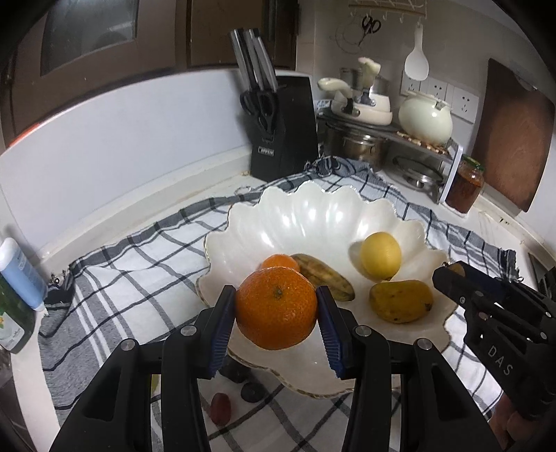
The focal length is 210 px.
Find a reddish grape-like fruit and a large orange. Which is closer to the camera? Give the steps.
Reddish grape-like fruit: at (220, 409), depth ≈ 13.6 cm
Large orange: at (277, 307), depth ≈ 9.6 cm
Depths: 9.6 < 13.6
Closer: large orange
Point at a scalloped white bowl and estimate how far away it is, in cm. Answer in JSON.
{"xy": [312, 215], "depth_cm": 31.3}
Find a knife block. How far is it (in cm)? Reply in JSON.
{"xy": [283, 129], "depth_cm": 37.3}
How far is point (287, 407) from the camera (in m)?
0.151
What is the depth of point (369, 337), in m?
0.072
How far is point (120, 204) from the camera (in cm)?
30.5
